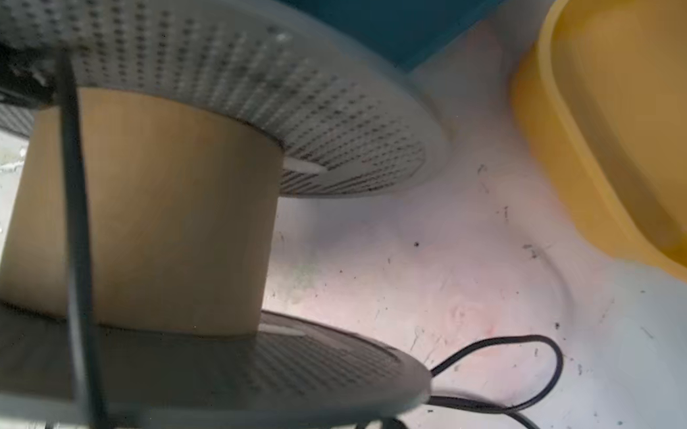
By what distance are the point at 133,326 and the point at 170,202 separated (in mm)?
31

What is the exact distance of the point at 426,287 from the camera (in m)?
0.301

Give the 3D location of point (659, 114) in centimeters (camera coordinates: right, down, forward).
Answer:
(19.5, -6.1, 32.0)

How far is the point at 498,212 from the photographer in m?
0.309

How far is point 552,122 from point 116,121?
0.751 feet

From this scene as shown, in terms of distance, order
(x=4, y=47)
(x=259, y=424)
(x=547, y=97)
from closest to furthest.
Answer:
(x=259, y=424) < (x=4, y=47) < (x=547, y=97)

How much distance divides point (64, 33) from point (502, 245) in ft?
0.910

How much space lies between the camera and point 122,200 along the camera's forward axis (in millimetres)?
108

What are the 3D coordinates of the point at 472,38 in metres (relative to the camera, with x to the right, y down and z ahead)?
(0.085, -0.113, 0.317)

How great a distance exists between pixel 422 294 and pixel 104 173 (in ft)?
0.752

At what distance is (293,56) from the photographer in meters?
0.088

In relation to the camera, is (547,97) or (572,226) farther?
(572,226)

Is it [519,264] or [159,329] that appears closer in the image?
[159,329]

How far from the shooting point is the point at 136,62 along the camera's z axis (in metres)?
0.095

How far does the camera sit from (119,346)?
0.092 m

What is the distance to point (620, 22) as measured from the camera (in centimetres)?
32.2

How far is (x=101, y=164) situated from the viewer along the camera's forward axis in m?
0.108
